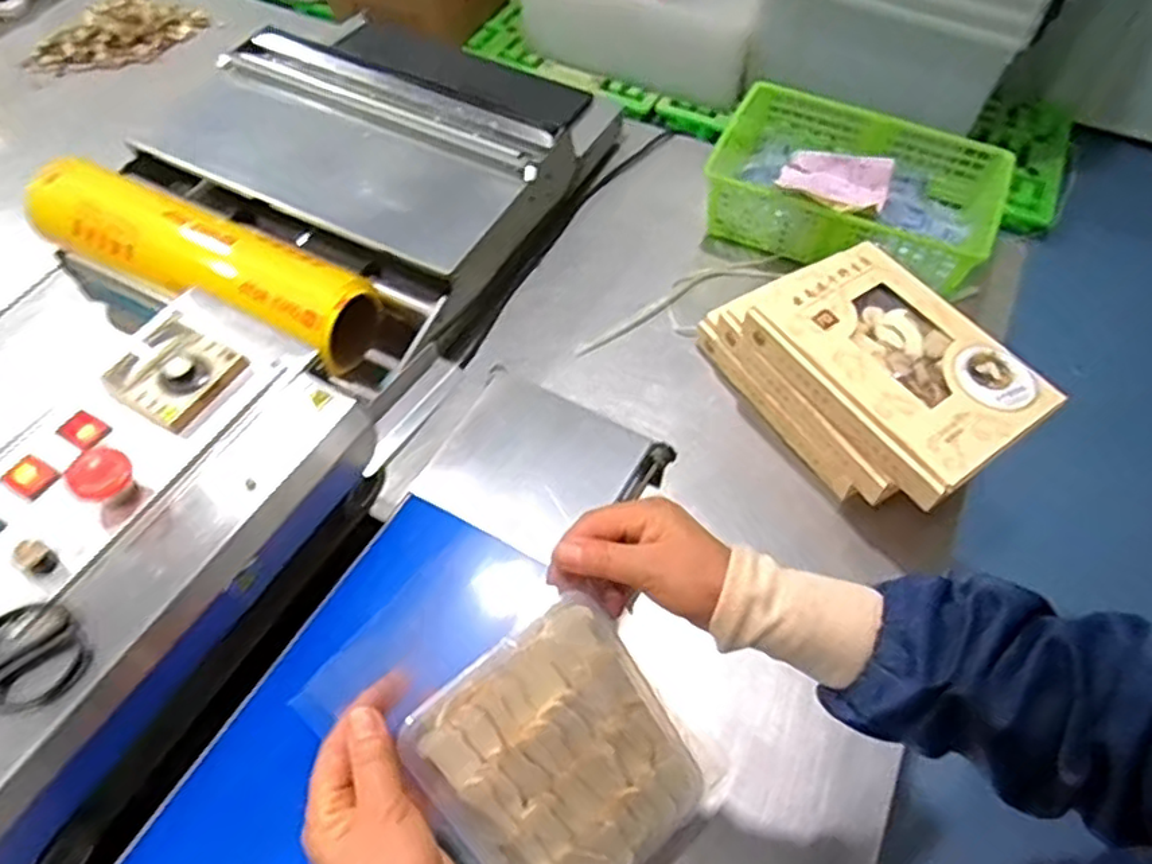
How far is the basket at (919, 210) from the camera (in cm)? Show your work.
Edges: (710, 153), (998, 231)
True span ~ 38.8 cm
Span in pixels = sqrt((998 - 710)**2 + (231 - 153)**2) = 298 px
Focal length ~ 770 px
Distance = focal length * true span / span in pixels = 770 * 38.8 / 298 = 100.3 cm
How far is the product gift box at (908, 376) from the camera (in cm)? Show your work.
Edges: (795, 270), (988, 463)
True span ~ 27.1 cm
Span in pixels = sqrt((988 - 795)**2 + (463 - 270)**2) = 273 px
Distance = focal length * true span / span in pixels = 770 * 27.1 / 273 = 76.4 cm
